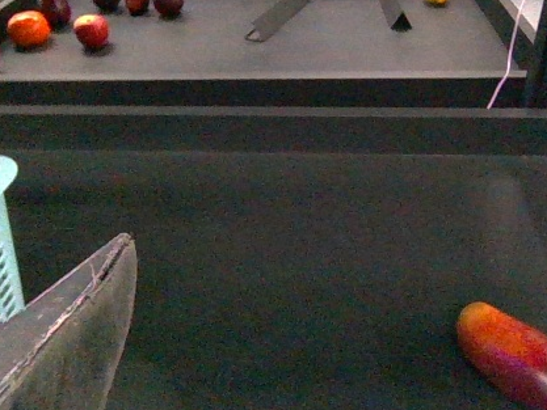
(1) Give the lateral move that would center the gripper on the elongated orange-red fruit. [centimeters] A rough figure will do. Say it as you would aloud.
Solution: Eighteen centimetres right
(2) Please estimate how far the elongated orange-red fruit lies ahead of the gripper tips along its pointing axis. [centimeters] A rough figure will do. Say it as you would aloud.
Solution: Twenty-four centimetres
